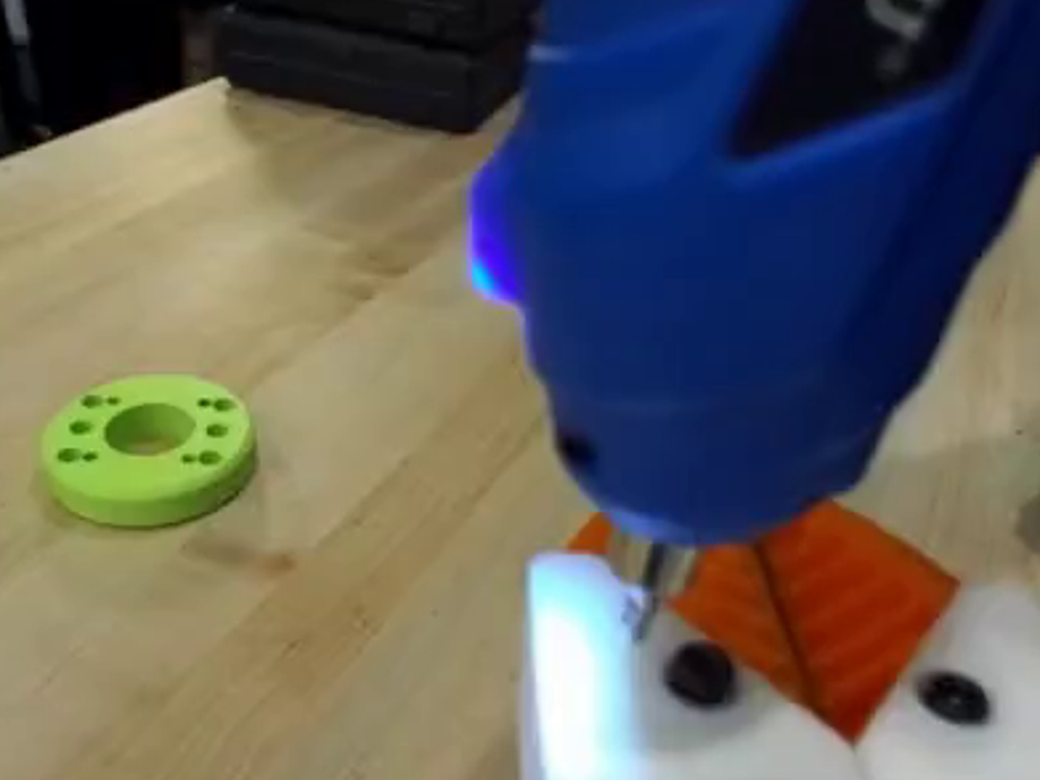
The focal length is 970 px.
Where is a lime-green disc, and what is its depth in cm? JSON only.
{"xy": [149, 447], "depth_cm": 44.1}
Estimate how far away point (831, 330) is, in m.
0.109
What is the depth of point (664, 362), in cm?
11.4
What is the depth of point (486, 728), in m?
0.340
